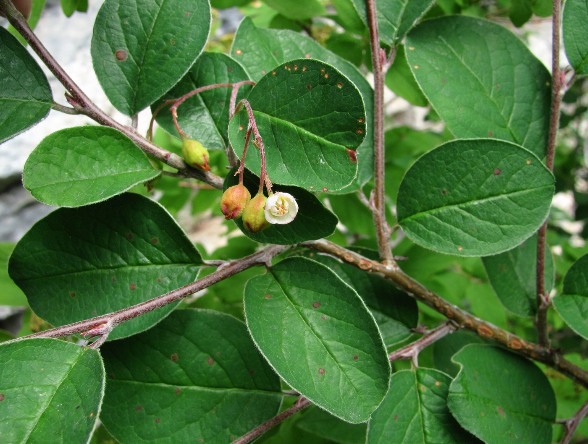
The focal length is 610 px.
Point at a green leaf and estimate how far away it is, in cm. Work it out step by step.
Location: (103, 262)
Edge pixels: (10, 274), (195, 249)
Size in pixels = √((195 - 10)² + (274 - 249)²) = 187 px
Actual size ≈ 4.0 cm
Depth = focal length × actual size / size in pixels = 610 × 4.0 / 187 = 13.0 cm
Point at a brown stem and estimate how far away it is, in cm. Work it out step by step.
Location: (163, 299)
Edge pixels: (17, 339), (287, 247)
Size in pixels = √((287 - 17)² + (339 - 247)²) = 285 px
Actual size ≈ 5.6 cm
Depth = focal length × actual size / size in pixels = 610 × 5.6 / 285 = 12.0 cm
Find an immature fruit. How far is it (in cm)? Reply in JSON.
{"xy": [255, 214], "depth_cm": 11.6}
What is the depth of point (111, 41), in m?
0.14
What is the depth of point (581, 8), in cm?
14.2
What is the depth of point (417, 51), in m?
0.15
